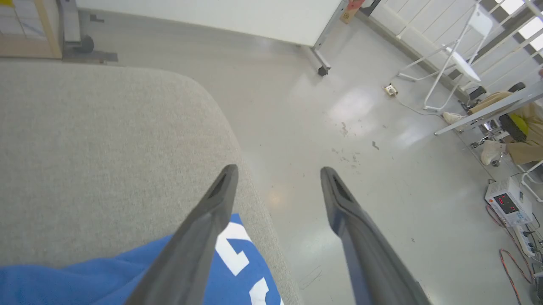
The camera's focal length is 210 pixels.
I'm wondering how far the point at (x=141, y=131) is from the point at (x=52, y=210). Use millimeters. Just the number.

104

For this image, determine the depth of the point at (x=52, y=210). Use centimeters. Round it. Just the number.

16

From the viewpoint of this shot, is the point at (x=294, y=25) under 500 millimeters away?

Nope

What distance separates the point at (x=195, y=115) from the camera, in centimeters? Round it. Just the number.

28

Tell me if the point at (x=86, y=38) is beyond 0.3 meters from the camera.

Yep

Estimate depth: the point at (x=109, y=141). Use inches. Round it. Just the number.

8

